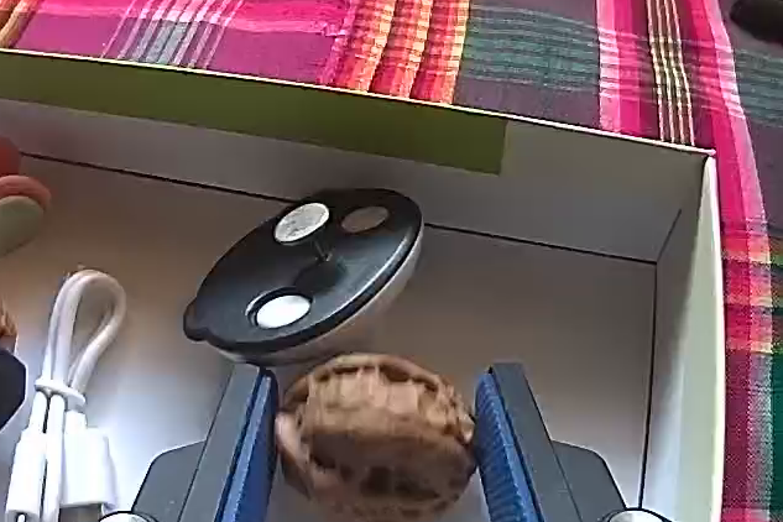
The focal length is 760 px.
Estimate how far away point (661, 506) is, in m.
0.108
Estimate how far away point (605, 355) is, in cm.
13.7
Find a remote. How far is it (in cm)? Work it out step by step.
Position in the image: (307, 275)
Edges: (226, 354), (394, 191)
Size in the image = √((394 − 226)² + (354 − 191)²) = 234 px
Physical size ≈ 4.2 cm
Depth = focal length × physical size ÷ size in the image = 760 × 4.2 ÷ 234 = 13.6 cm
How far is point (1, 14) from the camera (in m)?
0.214
